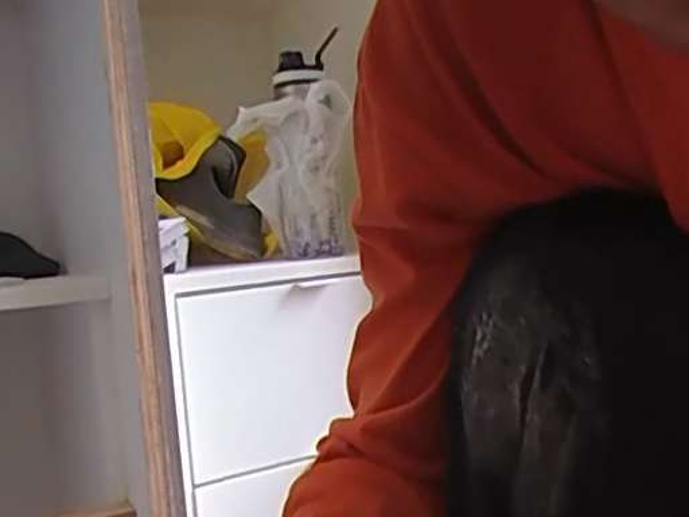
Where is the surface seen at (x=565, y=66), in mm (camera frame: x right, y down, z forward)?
(67, -58, 236)

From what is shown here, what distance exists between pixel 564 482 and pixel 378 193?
4.41 inches

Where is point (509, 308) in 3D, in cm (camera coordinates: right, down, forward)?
(5.2, 1.6, 24.6)

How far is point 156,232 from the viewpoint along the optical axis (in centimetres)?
79.3

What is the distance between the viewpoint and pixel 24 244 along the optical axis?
103.1 cm

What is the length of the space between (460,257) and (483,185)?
37mm

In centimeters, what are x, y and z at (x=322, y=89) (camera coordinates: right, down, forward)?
(-2.8, -21.3, 98.8)

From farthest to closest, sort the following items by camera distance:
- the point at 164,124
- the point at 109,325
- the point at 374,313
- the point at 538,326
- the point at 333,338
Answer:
the point at 164,124, the point at 333,338, the point at 109,325, the point at 374,313, the point at 538,326

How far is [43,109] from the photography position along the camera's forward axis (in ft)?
3.908

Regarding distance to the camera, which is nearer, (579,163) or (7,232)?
(579,163)

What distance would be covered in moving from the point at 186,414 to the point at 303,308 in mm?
182

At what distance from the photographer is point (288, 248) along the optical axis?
1.032 metres

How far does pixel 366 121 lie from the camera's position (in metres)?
0.282

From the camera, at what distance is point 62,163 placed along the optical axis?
4.011 feet

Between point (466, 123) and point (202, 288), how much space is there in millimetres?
665

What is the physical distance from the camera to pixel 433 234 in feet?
0.911

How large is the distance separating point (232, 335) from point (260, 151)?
0.346 m

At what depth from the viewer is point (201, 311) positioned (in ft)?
2.882

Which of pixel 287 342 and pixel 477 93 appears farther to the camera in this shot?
pixel 287 342

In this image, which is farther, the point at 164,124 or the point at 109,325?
the point at 164,124

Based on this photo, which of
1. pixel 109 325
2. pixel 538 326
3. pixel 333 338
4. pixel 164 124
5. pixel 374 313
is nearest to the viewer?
pixel 538 326

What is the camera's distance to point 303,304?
937 millimetres

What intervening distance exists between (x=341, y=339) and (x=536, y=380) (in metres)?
0.722
